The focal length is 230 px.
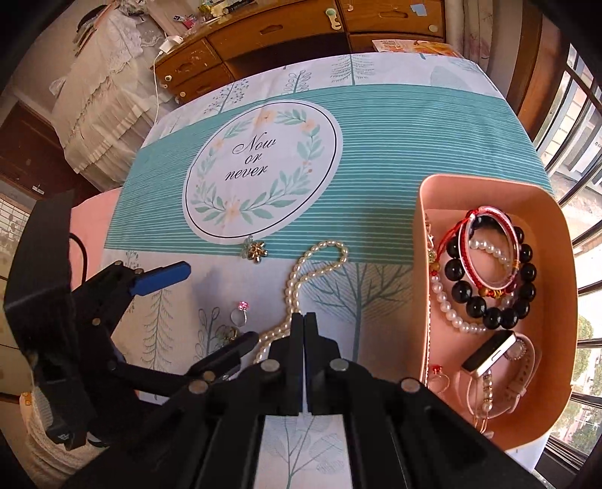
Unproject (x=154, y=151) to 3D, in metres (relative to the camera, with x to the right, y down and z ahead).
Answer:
(-0.283, -0.206, 0.338)

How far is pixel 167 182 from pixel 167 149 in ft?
0.296

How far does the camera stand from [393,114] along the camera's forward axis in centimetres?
19.5

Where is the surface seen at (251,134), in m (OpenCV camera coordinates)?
(-0.062, -0.154, 0.249)

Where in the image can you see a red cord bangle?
(489, 241)

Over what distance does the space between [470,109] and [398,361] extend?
0.276 meters

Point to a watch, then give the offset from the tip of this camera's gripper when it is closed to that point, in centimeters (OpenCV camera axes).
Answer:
(489, 352), offset (11.9, 2.3, -2.8)

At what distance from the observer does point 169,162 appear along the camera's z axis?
0.301 meters

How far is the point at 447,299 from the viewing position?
0.442ft

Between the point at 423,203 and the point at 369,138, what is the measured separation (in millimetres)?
94

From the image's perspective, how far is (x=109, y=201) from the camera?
63.8cm

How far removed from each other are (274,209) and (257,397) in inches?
6.65

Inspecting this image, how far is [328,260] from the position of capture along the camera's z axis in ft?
0.580

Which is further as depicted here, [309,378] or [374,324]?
[374,324]

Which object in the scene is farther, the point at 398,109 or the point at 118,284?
the point at 398,109

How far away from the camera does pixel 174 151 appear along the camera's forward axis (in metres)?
0.307

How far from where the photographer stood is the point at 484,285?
11.1 cm

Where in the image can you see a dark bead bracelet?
[489,297]

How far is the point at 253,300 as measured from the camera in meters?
0.188

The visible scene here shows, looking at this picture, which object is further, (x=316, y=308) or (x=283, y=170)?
(x=283, y=170)
